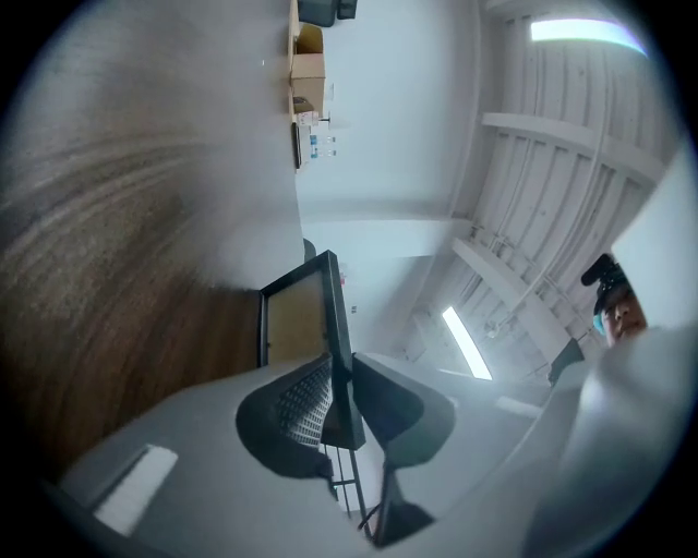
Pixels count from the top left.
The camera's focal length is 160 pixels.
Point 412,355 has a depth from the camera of 133.6 inches.
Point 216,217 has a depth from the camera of 4.3 inches.
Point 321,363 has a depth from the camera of 3.8 inches.
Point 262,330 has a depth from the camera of 6.0 inches.
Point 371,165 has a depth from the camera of 53.6 inches.
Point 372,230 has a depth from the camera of 63.5 inches.
